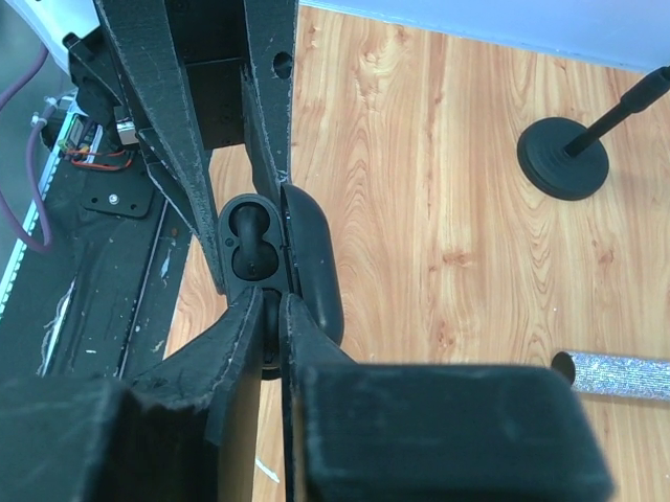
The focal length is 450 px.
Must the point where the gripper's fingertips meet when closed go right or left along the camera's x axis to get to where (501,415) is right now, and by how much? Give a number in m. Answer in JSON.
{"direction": "right", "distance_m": 0.033}

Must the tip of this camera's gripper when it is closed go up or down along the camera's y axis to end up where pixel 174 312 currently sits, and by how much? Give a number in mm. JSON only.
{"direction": "down", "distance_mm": 43}

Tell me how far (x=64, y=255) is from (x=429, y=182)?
0.40 metres

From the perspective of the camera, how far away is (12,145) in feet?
1.46

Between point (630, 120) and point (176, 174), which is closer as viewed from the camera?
point (176, 174)

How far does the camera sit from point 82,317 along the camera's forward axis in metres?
0.40

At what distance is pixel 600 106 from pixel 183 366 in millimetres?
693

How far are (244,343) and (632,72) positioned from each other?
750 millimetres

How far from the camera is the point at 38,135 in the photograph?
45.0 cm

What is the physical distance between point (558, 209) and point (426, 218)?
0.541ft

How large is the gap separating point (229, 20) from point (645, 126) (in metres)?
0.64

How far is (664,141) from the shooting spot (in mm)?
622

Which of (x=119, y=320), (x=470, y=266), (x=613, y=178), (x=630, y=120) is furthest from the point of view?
(x=630, y=120)

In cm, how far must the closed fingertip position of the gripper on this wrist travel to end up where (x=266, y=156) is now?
5.6

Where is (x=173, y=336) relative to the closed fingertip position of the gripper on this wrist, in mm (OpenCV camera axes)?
(-134, 65, 268)

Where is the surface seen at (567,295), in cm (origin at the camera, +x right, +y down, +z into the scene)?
(25.3, 4.9, 51.7)

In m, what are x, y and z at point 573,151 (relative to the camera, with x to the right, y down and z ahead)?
(0.277, -0.118, 0.554)

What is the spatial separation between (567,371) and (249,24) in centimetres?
44.4

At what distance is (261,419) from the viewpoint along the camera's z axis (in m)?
0.41

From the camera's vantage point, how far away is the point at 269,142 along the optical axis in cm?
16.5

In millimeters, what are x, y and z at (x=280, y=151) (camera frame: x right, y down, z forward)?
(-21, -37, 167)

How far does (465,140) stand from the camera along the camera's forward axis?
22.12 inches

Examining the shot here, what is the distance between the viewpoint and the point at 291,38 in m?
0.16

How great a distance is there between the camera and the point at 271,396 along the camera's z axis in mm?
416

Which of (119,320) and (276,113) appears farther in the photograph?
(119,320)

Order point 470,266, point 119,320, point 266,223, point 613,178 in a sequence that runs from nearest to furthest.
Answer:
point 266,223, point 119,320, point 470,266, point 613,178

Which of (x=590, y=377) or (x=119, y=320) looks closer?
(x=119, y=320)
